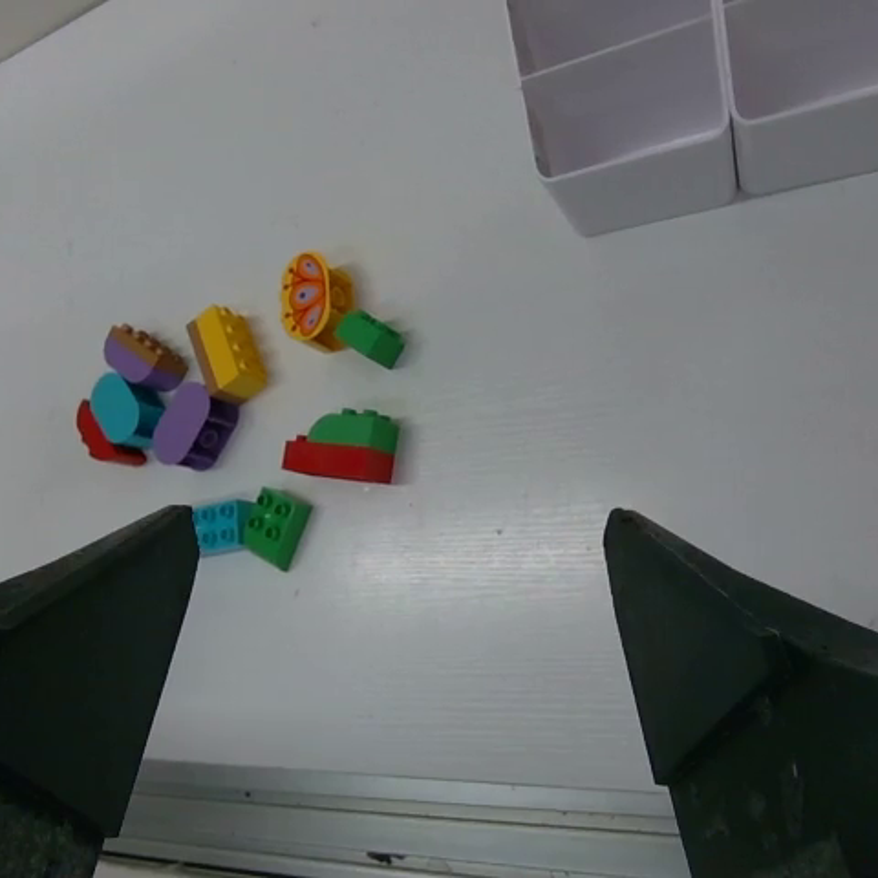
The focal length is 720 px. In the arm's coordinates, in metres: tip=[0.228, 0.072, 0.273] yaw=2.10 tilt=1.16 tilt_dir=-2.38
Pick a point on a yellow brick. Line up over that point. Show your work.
Yellow brick: pixel (220, 333)
Going straight down, the gripper lands at: (652, 572)
Error right in the picture ≈ -0.275 m
Error up in the picture ≈ 0.166 m
Picture right, in the arm's axes = (cos(yaw), sin(yaw)) = (cos(2.10), sin(2.10)) = (-0.505, 0.863)
Picture up, in the arm's axes = (-sin(yaw), cos(yaw)) = (-0.863, -0.505)
Move = error right * picture right + error up * picture up = -0.275 * (-0.505, 0.863) + 0.166 * (-0.863, -0.505) = (-0.004, -0.321) m
New position = tip + move = (0.228, 0.072) + (-0.004, -0.321) = (0.224, -0.249) m
Distance to move = sqrt((-0.004)^2 + (-0.321)^2) = 0.321 m
Lined up before moving (within 0.02 m)? 0.321 >= 0.02, so no
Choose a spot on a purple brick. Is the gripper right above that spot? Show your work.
Purple brick: pixel (192, 434)
Going straight down, the gripper lands at: (652, 572)
Error right in the picture ≈ -0.294 m
Error up in the picture ≈ 0.097 m
Picture right, in the arm's axes = (cos(yaw), sin(yaw)) = (cos(2.10), sin(2.10)) = (-0.505, 0.863)
Picture up, in the arm's axes = (-sin(yaw), cos(yaw)) = (-0.863, -0.505)
Move = error right * picture right + error up * picture up = -0.294 * (-0.505, 0.863) + 0.097 * (-0.863, -0.505) = (0.065, -0.303) m
New position = tip + move = (0.228, 0.072) + (0.065, -0.303) = (0.293, -0.231) m
Distance to move = sqrt(0.065^2 + (-0.303)^2) = 0.310 m
Lined up (within 0.02 m)? 0.310 >= 0.02, so no
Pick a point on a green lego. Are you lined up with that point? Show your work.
Green lego: pixel (277, 520)
Going straight down, the gripper lands at: (652, 572)
Error right in the picture ≈ -0.230 m
Error up in the picture ≈ 0.036 m
Picture right, in the arm's axes = (cos(yaw), sin(yaw)) = (cos(2.10), sin(2.10)) = (-0.505, 0.863)
Picture up, in the arm's axes = (-sin(yaw), cos(yaw)) = (-0.863, -0.505)
Move = error right * picture right + error up * picture up = -0.230 * (-0.505, 0.863) + 0.036 * (-0.863, -0.505) = (0.085, -0.217) m
New position = tip + move = (0.228, 0.072) + (0.085, -0.217) = (0.313, -0.145) m
Distance to move = sqrt(0.085^2 + (-0.217)^2) = 0.233 m
Lined up (within 0.02 m)? 0.233 >= 0.02, so no
